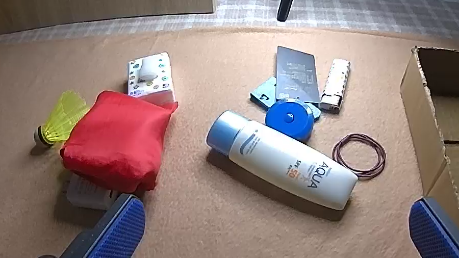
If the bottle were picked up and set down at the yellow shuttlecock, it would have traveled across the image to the left.
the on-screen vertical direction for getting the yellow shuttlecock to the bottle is down
